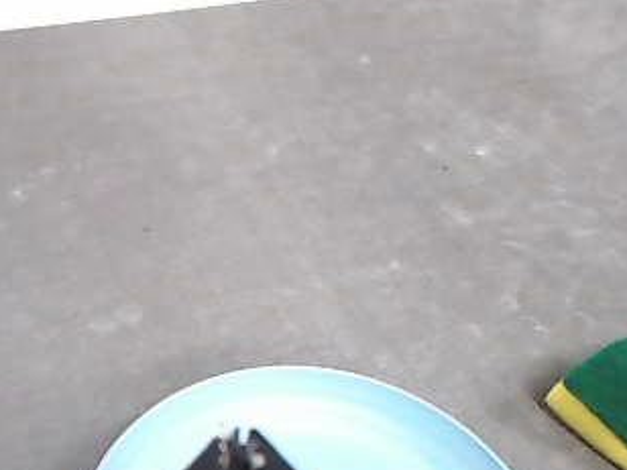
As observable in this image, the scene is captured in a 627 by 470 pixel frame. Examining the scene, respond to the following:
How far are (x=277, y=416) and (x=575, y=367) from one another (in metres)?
0.154

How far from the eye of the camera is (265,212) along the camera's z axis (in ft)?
1.999

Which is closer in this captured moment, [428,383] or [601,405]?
[601,405]

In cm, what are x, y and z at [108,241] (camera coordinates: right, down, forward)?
(-12.7, 0.4, 56.4)

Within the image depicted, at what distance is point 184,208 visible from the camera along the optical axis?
600 mm

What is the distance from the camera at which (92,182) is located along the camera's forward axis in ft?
2.005

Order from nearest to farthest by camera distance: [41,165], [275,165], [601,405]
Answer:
[601,405]
[41,165]
[275,165]

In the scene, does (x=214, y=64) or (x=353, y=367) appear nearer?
(x=353, y=367)

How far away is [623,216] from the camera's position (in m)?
0.659

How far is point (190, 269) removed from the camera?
0.553 meters

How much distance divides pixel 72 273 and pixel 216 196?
4.83 inches

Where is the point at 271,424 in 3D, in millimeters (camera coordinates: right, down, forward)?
(-20, 94, 452)

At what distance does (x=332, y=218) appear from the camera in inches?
24.14

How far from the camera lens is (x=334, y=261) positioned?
1.894 feet

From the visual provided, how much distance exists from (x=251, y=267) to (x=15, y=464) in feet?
0.636

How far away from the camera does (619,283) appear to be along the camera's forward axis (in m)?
0.598

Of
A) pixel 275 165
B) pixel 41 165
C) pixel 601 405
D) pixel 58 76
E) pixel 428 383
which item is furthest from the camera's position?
pixel 58 76

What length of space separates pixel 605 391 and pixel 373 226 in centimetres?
19.5

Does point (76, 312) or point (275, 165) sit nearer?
point (76, 312)

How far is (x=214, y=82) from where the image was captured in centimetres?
73.8

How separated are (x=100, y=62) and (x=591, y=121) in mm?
394

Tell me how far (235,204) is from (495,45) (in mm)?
354

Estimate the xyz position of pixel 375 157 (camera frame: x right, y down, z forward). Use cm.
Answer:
(4.5, -5.6, 68.0)
